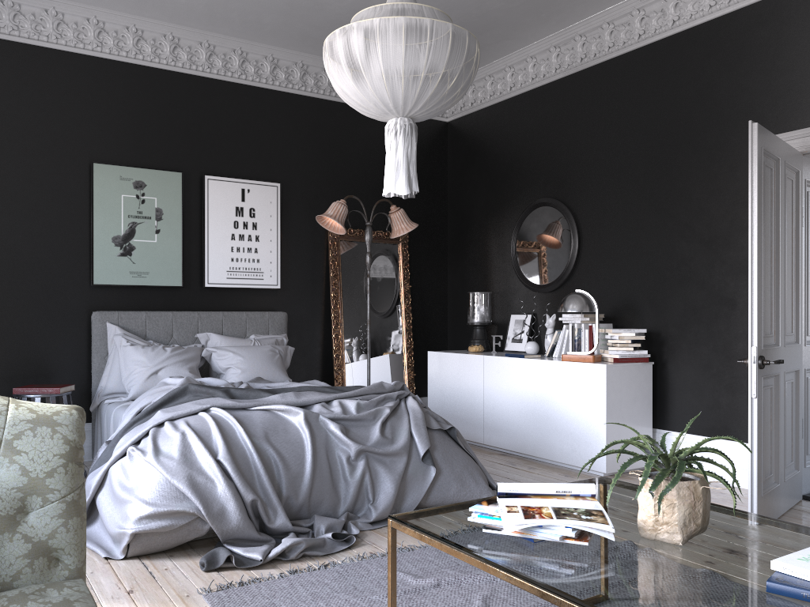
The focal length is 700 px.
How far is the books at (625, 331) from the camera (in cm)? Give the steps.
Edges: (599, 331), (647, 331)
True size ≈ 39.1 cm
Apparent size = 647 − 599 = 48 px
Distance from the camera = focal length × true size / apparent size = 700 × 39.1 / 48 = 570.2 cm
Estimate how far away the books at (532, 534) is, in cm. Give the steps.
Edges: (482, 530), (590, 538)
True size ≈ 34.2 cm
Apparent size = √((590 − 482)² + (538 − 530)²) = 108 px
Distance from the camera = focal length × true size / apparent size = 700 × 34.2 / 108 = 221.7 cm
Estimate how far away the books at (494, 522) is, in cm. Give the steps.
Edges: (468, 516), (574, 534)
True size ≈ 34.5 cm
Apparent size = √((574 − 468)² + (534 − 516)²) = 108 px
Distance from the camera = focal length × true size / apparent size = 700 × 34.5 / 108 = 223.6 cm
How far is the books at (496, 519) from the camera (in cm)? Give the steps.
Edges: (467, 519), (565, 525)
True size ≈ 31.6 cm
Apparent size = √((565 − 467)² + (525 − 519)²) = 98 px
Distance from the camera = focal length × true size / apparent size = 700 × 31.6 / 98 = 225.7 cm
